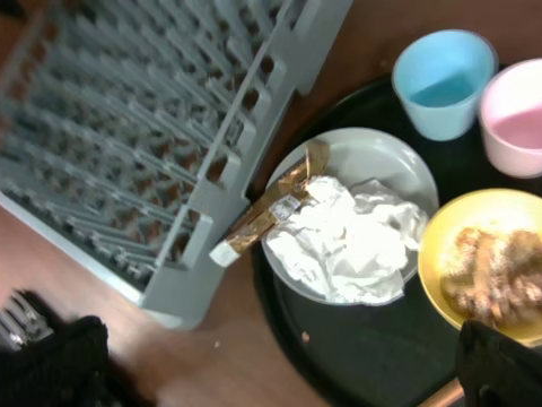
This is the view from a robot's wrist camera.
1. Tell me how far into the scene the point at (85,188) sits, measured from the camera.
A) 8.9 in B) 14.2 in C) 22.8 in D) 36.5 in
C
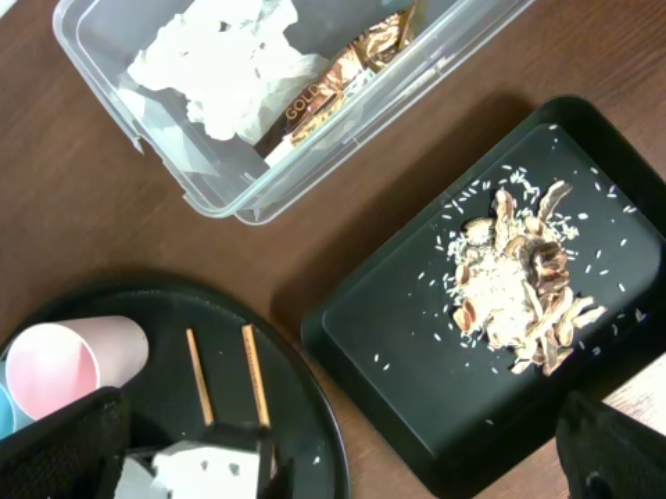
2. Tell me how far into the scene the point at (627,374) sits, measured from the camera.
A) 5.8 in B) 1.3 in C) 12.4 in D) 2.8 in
C
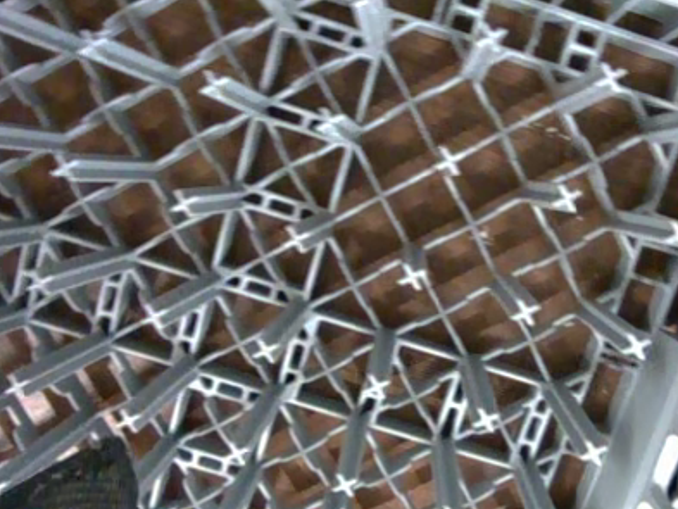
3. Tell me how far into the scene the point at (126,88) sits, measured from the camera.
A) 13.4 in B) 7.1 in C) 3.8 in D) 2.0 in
A
